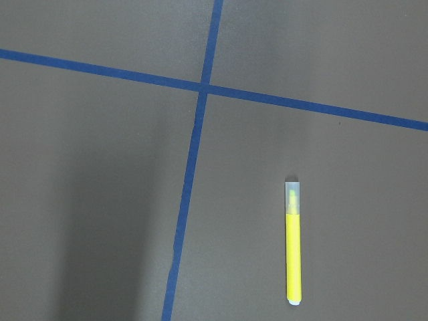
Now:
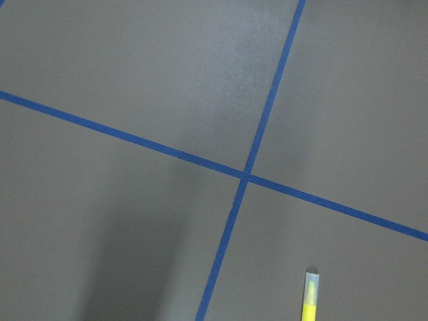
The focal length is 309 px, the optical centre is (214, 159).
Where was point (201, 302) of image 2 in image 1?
[176, 230]
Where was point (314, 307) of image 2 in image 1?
[297, 215]
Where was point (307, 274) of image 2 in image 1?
[287, 183]
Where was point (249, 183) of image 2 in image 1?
[208, 95]
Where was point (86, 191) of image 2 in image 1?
[27, 133]
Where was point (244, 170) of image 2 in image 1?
[201, 82]
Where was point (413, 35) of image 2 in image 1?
out of view
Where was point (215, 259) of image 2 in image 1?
[184, 183]
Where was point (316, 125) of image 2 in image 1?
[279, 15]
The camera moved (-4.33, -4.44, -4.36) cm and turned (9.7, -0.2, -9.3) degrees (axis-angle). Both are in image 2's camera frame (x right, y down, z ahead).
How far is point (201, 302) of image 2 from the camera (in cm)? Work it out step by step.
Match in image 1: (176, 230)
Lens distortion: small
Without the rotation = (176, 230) rotated by (-9.7, 0.2, 9.3) degrees = (159, 280)
Disparity in x = 159 − 201 = -42 px
Pixels from centre = 159 − 214 = -55 px
Depth = (focal length × move right − pixels from centre × move ahead) ÷ disparity = (309 × (-4.33) − (-55) × (-4.36)) ÷ (-42) = (-1337.97 − 239.8) ÷ (-42) = -1577.77 ÷ (-42) = 37.6 cm
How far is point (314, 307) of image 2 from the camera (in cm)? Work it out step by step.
Match in image 1: (297, 215)
Lens distortion: small
Without the rotation = (297, 215) rotated by (-9.7, 0.2, 9.3) degrees = (287, 285)
Disparity in x = 287 − 314 = -27 px
Pixels from centre = 287 − 214 = 73 px
Depth = (focal length × move right − pixels from centre × move ahead) ÷ disparity = (309 × (-4.33) − 73 × (-4.36)) ÷ (-27) = (-1337.97 − (-318.28)) ÷ (-27) = -1019.69 ÷ (-27) = 37.8 cm
